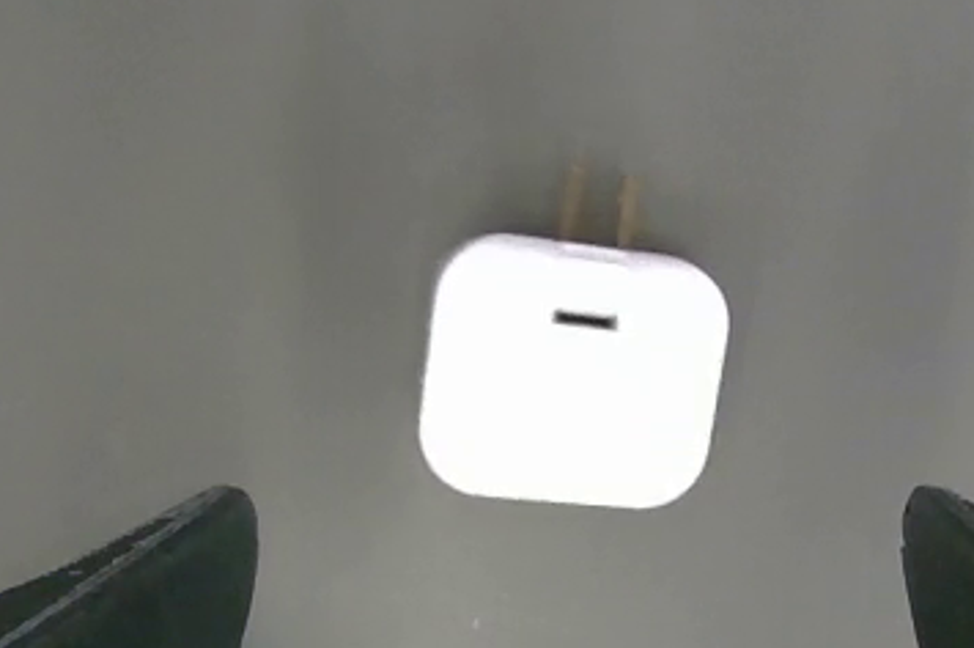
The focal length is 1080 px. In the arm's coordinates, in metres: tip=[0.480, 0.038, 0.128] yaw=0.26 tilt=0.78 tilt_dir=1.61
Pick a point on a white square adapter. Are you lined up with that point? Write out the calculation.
White square adapter: pixel (572, 372)
Spot straight below the gripper: (495, 404)
Error right in the picture ≈ 0.016 m
Error up in the picture ≈ 0.007 m
Picture right, in the arm's axes = (cos(yaw), sin(yaw)) = (cos(0.26), sin(0.26)) = (0.966, 0.257)
Picture up, in the arm's axes = (-sin(yaw), cos(yaw)) = (-0.257, 0.966)
Move = error right * picture right + error up * picture up = 0.016 * (0.966, 0.257) + 0.007 * (-0.257, 0.966) = (0.014, 0.011) m
New position = tip + move = (0.480, 0.038) + (0.014, 0.011) = (0.494, 0.049) m
Length of the move = sqrt(0.014^2 + 0.011^2) = 0.018 m
Lined up (within 0.02 m)? 0.018 < 0.02, so yes
